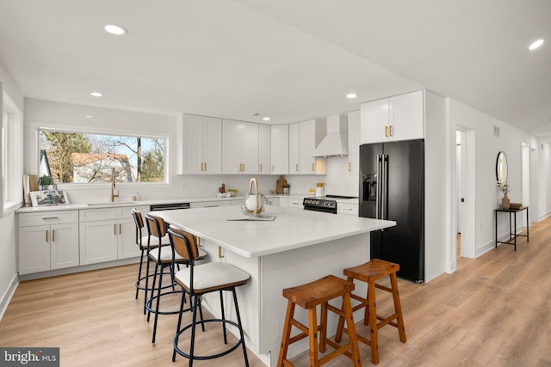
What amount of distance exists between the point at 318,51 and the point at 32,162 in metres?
4.17

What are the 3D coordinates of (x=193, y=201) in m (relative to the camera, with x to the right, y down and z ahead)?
(-1.38, 0.30, 4.94)

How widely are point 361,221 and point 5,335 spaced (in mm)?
3140

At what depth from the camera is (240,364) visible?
207cm

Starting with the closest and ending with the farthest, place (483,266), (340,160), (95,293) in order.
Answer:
(95,293) → (483,266) → (340,160)

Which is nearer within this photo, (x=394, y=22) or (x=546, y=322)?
(x=394, y=22)

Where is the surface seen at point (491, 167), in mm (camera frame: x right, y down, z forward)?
(3817, -289, 5223)

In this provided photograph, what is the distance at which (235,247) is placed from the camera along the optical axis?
172cm

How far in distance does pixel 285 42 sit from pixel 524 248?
566 cm

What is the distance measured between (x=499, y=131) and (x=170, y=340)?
6.37m

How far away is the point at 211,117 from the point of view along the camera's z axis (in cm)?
536

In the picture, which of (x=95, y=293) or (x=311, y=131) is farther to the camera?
(x=311, y=131)

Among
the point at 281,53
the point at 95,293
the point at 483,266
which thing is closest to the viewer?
the point at 281,53

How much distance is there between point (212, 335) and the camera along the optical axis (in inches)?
96.1

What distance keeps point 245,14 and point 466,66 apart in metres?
2.43

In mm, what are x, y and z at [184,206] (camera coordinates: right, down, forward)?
(-1505, 385, 4891)

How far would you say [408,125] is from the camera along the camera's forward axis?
371cm

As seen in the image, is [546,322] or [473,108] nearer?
[546,322]

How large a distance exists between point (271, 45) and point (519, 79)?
3393mm

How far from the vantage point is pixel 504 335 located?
2441 mm

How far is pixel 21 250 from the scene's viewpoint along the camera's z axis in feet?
12.0

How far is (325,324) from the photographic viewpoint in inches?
85.6

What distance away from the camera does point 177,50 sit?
8.45 ft
